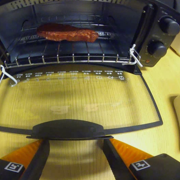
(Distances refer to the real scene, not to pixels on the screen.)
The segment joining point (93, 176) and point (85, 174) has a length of 0.5 in.
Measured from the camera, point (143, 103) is 7.2 in away.
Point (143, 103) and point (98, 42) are 7.2 in apart.
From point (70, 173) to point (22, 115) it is 5.1 in.
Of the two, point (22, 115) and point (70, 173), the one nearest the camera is point (70, 173).
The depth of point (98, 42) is 9.6 in.
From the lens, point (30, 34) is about 8.2 in away.
